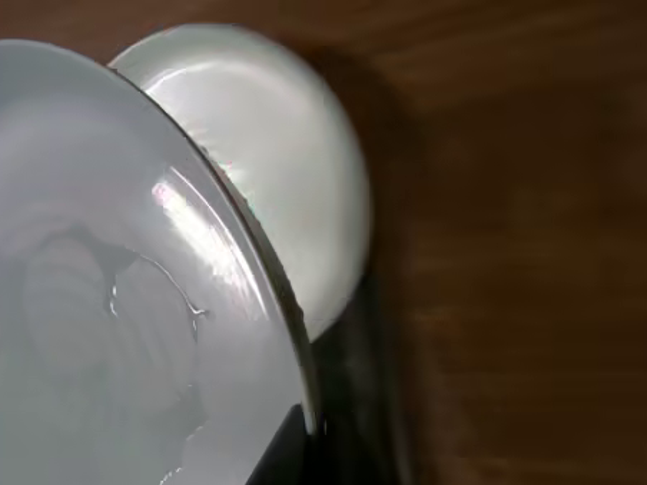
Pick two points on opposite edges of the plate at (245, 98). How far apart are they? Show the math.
Physical span ≈ 16.1 cm
Edges: (182, 26), (361, 270)
Span in the image = √((361 − 182)² + (270 − 26)²) = 303 px
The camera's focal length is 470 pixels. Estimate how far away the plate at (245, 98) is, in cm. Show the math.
Distance from the camera = focal length × physical span / span in the image = 470 × 16.1 / 303 = 25.0 cm
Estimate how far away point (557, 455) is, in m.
0.232
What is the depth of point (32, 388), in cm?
14.4
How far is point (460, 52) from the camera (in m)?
0.234
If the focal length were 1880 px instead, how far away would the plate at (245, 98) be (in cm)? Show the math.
Distance from the camera = focal length × physical span / span in the image = 1880 × 16.1 / 303 = 99.9 cm
